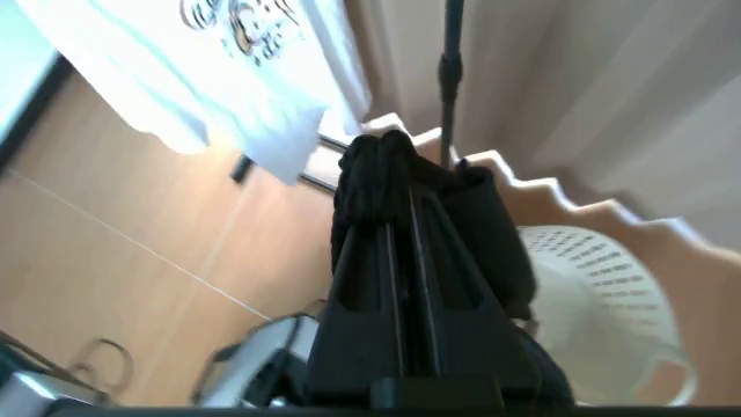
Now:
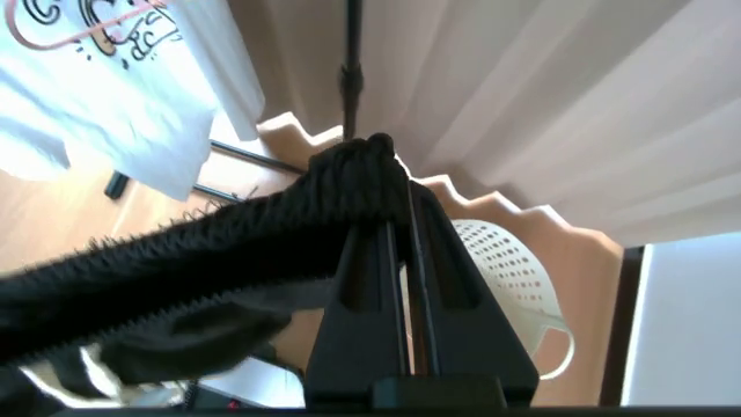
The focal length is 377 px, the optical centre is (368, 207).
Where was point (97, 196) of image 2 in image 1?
[226, 177]
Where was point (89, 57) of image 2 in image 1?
[231, 54]
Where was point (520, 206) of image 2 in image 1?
[641, 217]
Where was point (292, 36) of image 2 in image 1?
[401, 34]
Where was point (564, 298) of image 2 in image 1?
[689, 330]
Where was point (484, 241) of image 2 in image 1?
[588, 254]
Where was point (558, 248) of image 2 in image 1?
[686, 272]
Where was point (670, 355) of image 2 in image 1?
out of view
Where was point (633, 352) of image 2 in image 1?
out of view
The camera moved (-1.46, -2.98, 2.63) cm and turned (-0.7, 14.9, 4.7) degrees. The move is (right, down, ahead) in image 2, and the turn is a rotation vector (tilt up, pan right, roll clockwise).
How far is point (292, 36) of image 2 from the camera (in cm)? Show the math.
Same point in image 1: (401, 34)
Lens distortion: small
With the camera's turn undone = (401, 34) rotated by (0.7, -14.9, -4.7) degrees = (287, 27)
Parallax in y = 27 - 36 = -9 px, too small to triangulate
Estimated depth ≈ 78.9 cm
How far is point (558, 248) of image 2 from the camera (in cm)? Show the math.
Same point in image 1: (686, 272)
Lens distortion: small
With the camera's turn undone = (686, 272) rotated by (0.7, -14.9, -4.7) degrees = (549, 239)
Parallax in x = 549 - 558 = -9 px, too small to triangulate
Estimated depth ≈ 136.5 cm
